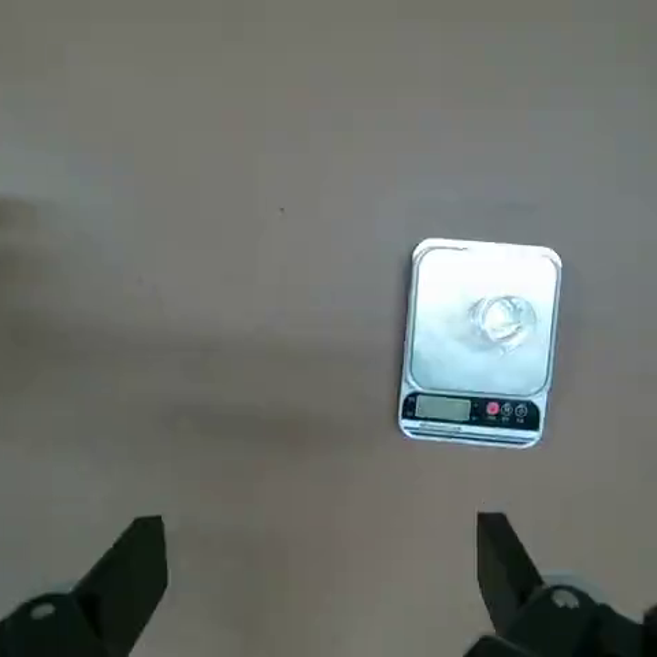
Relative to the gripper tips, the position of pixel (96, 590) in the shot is lower.
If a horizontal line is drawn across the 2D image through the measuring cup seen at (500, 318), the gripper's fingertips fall below it.
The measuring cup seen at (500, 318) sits 15.7 inches from the gripper's fingertips.
